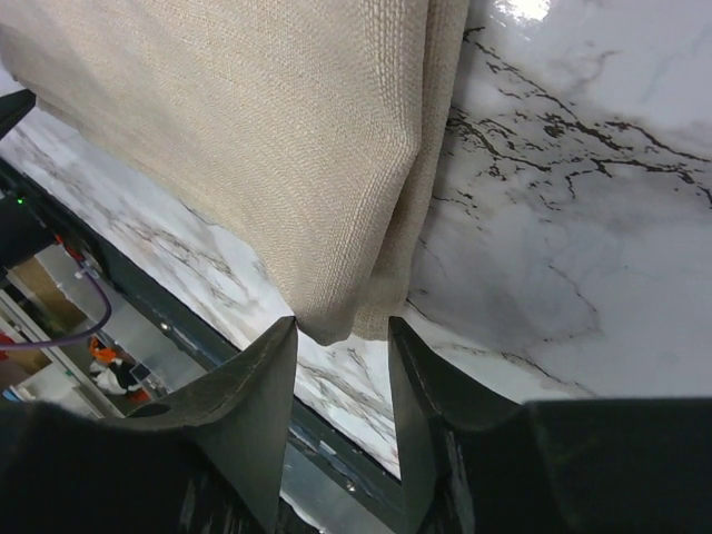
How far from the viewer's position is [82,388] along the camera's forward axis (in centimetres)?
196.0

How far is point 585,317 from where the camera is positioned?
4.28 inches

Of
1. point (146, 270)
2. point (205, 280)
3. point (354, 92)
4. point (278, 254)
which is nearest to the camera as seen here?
point (354, 92)

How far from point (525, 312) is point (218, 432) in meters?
0.087

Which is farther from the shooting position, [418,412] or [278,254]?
[278,254]

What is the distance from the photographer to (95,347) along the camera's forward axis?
6.813 ft

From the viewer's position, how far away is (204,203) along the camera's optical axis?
0.198 m

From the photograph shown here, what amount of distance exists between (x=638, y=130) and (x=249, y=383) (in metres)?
0.087

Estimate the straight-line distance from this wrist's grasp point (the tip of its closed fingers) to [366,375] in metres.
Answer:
0.076

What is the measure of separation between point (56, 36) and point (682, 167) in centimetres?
22.9

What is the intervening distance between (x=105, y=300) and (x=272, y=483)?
565mm

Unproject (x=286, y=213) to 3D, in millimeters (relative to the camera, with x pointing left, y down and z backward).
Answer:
(24, -19, -147)

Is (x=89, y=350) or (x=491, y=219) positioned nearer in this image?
(x=491, y=219)

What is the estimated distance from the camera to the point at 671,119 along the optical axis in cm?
7.1

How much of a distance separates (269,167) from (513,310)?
0.288ft

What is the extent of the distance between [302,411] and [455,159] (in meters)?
0.287

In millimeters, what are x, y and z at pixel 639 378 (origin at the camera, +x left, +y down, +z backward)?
(-72, 28, -111)

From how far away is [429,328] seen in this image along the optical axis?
15.5 cm

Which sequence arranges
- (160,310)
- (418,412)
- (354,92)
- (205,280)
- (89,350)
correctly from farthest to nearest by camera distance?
(89,350) > (160,310) > (205,280) > (354,92) > (418,412)

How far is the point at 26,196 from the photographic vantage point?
17.33 inches

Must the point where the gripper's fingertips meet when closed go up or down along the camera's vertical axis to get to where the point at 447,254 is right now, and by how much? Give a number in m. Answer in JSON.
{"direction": "up", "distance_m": 0.024}

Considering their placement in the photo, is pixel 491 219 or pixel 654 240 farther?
pixel 491 219

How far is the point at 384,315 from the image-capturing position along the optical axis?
0.524 feet

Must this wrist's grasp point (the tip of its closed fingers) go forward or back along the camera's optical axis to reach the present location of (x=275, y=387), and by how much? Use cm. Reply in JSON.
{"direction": "back", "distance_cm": 3.8}

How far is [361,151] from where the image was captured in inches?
4.33

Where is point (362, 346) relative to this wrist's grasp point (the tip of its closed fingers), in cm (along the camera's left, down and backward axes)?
(-0.7, 1.5, -5.0)

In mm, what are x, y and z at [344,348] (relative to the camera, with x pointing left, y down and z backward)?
(7, 39, -214)
